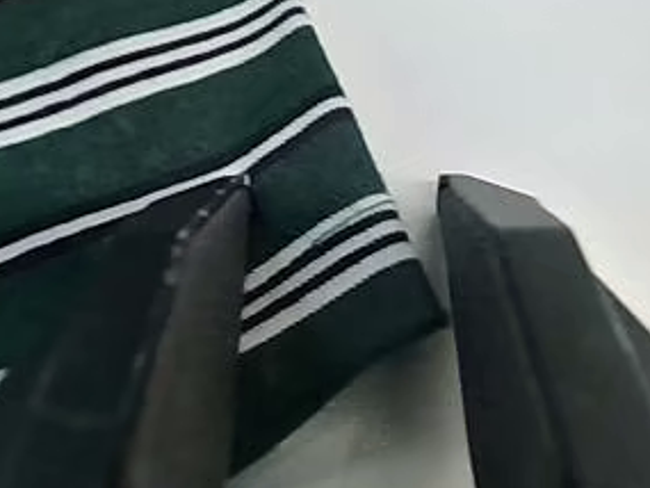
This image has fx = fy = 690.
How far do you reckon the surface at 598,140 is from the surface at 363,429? 5 centimeters.
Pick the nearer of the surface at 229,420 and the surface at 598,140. The surface at 229,420.
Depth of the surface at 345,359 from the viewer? 9 centimeters.
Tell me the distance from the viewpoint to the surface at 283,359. 9 centimeters.
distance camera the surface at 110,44 10 centimeters.
